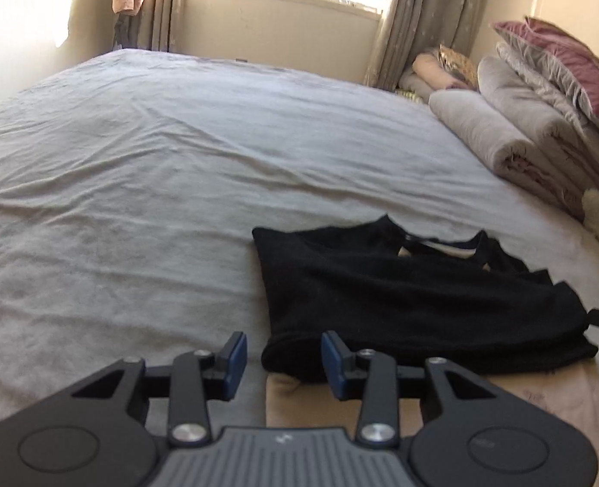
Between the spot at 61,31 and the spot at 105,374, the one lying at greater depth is the spot at 61,31.
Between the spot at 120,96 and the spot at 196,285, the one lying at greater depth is the spot at 120,96.
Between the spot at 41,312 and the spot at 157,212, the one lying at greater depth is the spot at 157,212.
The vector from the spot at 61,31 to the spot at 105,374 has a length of 223.2 centimeters.
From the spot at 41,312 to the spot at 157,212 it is 15.1 centimeters.
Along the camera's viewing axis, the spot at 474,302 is 26.3 centimeters out.
